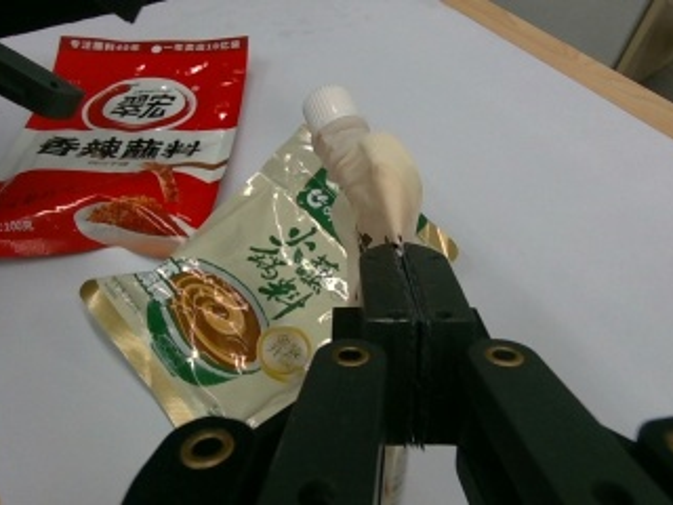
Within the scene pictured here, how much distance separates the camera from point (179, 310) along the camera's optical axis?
0.232m

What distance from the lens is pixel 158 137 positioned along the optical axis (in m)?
0.337

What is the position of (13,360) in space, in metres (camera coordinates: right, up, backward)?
(-0.166, -0.056, -0.242)

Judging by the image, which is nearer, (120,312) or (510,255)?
(120,312)

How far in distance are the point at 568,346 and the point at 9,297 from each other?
31.6 centimetres

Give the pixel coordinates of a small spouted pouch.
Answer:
(371, 175)

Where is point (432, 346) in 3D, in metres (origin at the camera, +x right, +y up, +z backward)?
(0.016, -0.015, -0.073)

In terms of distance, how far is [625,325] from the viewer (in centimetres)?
26.0

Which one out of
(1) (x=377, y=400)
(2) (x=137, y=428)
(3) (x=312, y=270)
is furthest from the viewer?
(3) (x=312, y=270)

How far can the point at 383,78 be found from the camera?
0.402 m

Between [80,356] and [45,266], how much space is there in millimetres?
69

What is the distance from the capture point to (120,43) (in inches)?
15.71

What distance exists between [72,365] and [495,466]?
9.45 inches

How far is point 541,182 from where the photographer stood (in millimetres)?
329

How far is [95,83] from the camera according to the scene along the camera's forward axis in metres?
0.376

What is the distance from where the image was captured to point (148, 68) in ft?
1.258

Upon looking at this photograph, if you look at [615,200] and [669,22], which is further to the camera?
[669,22]

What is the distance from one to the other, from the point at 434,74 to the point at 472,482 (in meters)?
0.398
